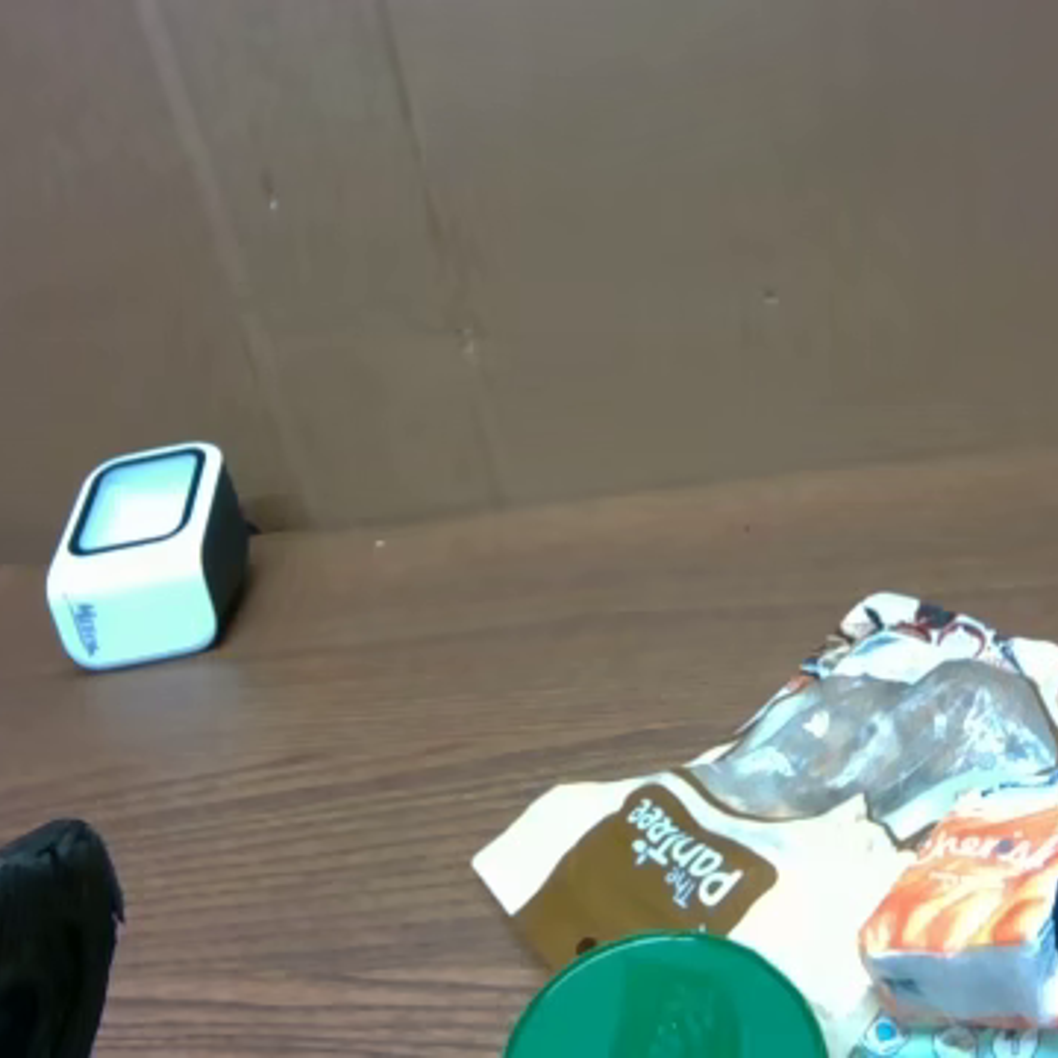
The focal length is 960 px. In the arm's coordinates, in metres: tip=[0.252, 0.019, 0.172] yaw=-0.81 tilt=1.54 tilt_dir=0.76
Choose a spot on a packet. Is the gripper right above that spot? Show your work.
Packet: pixel (747, 847)
Where the gripper would land: below the image
Gap right in the image: about 0.018 m
Gap up in the image: about 0.149 m
Image right, in the arm's axes = (cos(yaw), sin(yaw)) = (cos(-0.81), sin(-0.81)) = (0.689, -0.724)
Image up, in the arm's axes = (-sin(yaw), cos(yaw)) = (0.724, 0.689)
Move = gap right * image right + gap up * image up = 0.018 * (0.689, -0.724) + 0.149 * (0.724, 0.689) = (0.120, 0.090) m
New position = tip + move = (0.252, 0.019) + (0.120, 0.090) = (0.372, 0.109) m
Distance to move = sqrt(0.120^2 + 0.090^2) = 0.150 m
Lined up (within 0.02 m)? 0.150 >= 0.02, so no
